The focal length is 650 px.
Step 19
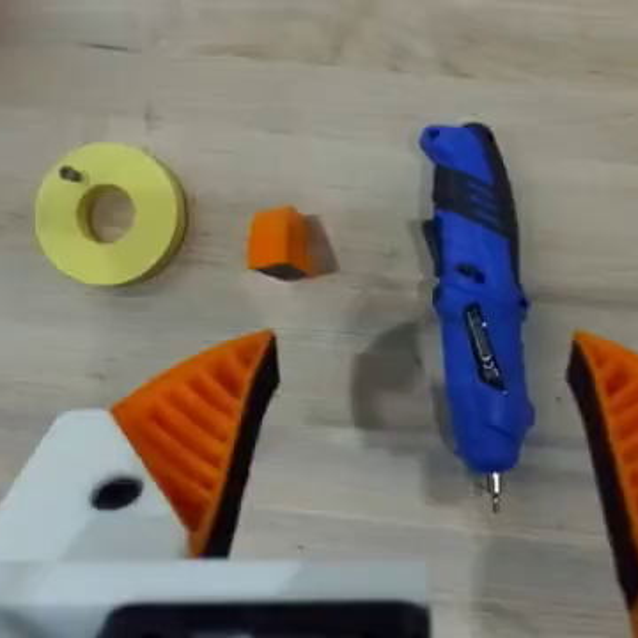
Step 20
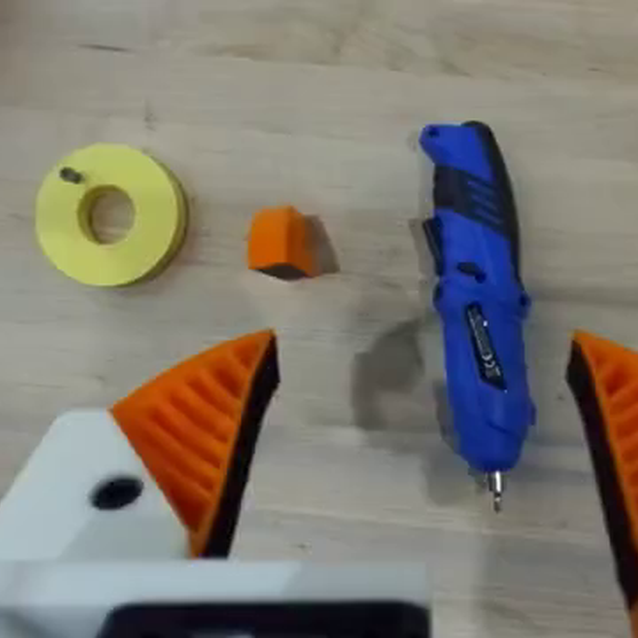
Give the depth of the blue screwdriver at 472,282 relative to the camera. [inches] Roughly 14.7 inches
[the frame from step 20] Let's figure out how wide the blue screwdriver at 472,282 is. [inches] Roughly 2.0 inches
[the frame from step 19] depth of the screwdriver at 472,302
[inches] Roughly 14.6 inches
